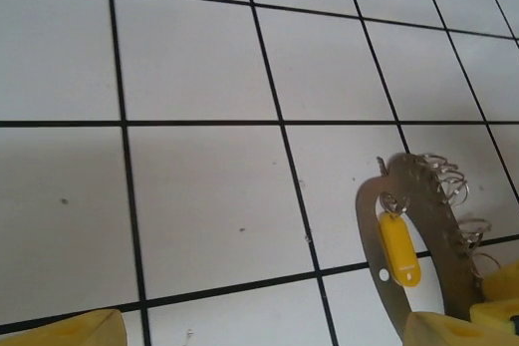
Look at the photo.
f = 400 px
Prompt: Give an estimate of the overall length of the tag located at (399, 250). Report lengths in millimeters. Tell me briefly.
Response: A ruler laid along the tag located at (399, 250) would read about 49 millimeters.

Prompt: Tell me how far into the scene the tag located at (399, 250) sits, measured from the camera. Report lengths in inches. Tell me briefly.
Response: In camera coordinates, the tag located at (399, 250) has a depth of 10.0 inches.

